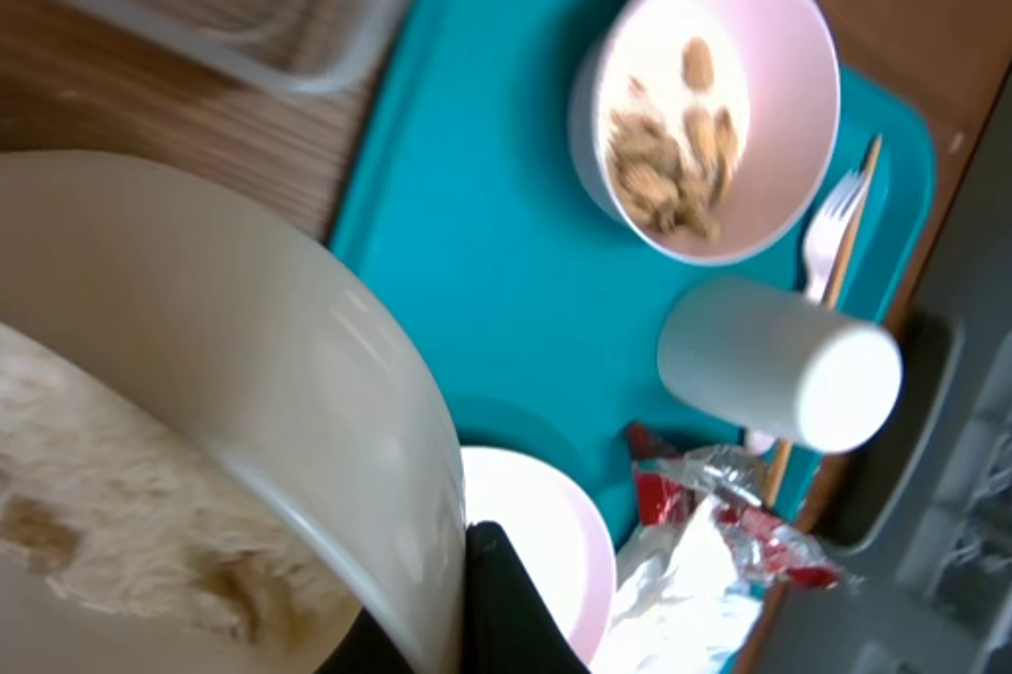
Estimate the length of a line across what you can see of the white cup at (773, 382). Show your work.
Actual size ~ 6.3 cm
Edge pixels: (758, 429), (801, 298)
Apparent size = sqrt((801 - 758)**2 + (429 - 298)**2) = 138 px
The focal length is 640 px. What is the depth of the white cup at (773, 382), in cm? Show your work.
Distance = focal length * actual size / apparent size = 640 * 6.3 / 138 = 29.2 cm
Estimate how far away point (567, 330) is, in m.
0.31
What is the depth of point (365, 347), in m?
0.08
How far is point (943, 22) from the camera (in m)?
0.35
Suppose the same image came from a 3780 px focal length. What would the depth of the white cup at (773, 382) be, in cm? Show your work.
Distance = focal length * actual size / apparent size = 3780 * 6.3 / 138 = 172.6 cm
